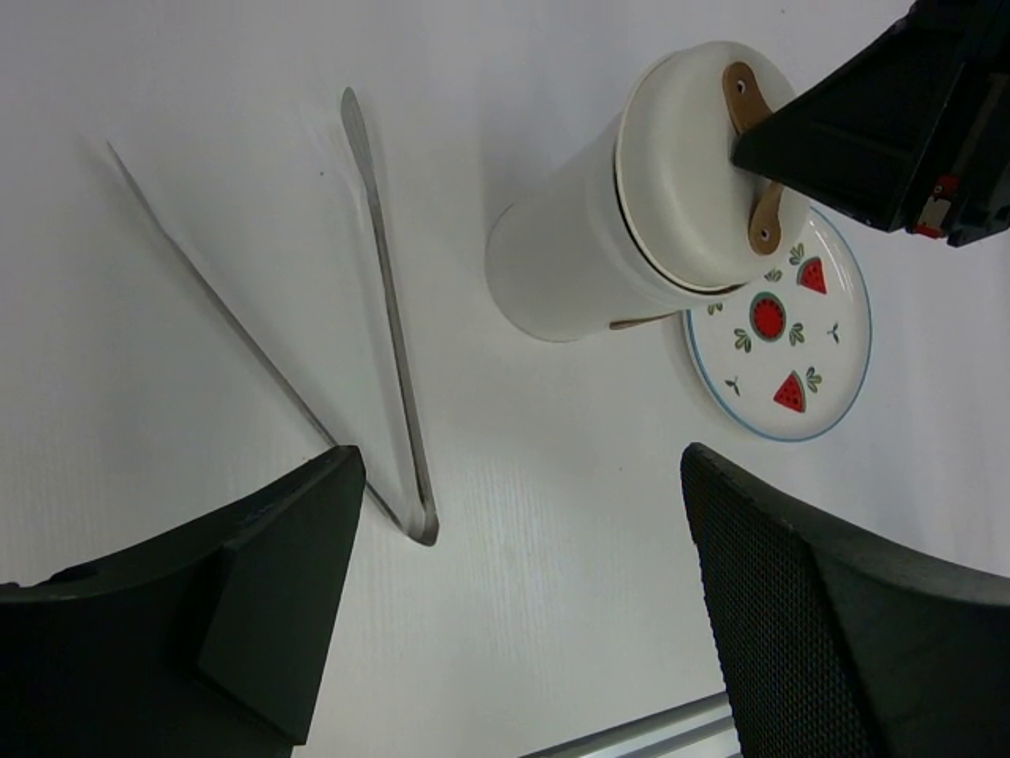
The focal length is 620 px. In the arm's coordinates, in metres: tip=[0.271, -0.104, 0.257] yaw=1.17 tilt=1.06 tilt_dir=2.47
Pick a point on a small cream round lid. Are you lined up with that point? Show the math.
Small cream round lid: pixel (688, 201)
Going straight down, the gripper lands at: (350, 460)
Error right in the image ≈ 0.104 m
Error up in the image ≈ 0.106 m
Image right, in the arm's axes = (cos(yaw), sin(yaw)) = (cos(1.17), sin(1.17)) = (0.390, 0.921)
Image up, in the arm's axes = (-sin(yaw), cos(yaw)) = (-0.921, 0.390)
Move = error right × image right + error up × image up = 0.104 × (0.390, 0.921) + 0.106 × (-0.921, 0.390) = (-0.057, 0.137) m
Goal = tip + move = (0.271, -0.104) + (-0.057, 0.137) = (0.214, 0.033) m
Distance to move = √((-0.057)² + 0.137²) = 0.148 m
Lined up (within 0.02 m)? 0.148 ≥ 0.02, so no
